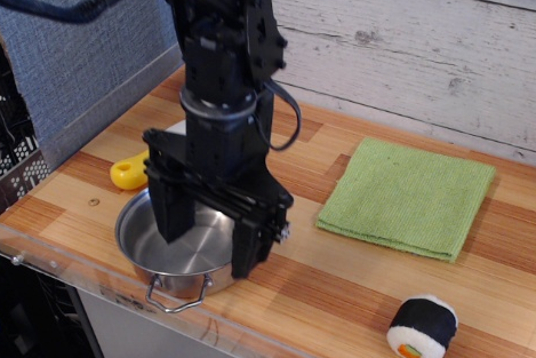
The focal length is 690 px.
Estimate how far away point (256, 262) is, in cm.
43.2
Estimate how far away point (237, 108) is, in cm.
36.2
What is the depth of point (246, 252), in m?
0.40
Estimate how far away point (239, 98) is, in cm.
36.4
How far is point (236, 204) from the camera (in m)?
0.40
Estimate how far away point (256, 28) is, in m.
0.33
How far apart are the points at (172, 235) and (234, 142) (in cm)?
9.2
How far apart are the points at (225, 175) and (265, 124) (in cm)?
4.0
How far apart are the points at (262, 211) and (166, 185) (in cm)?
6.4
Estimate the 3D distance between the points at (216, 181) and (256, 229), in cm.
3.5
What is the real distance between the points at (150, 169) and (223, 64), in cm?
9.7
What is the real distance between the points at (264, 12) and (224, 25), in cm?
3.1
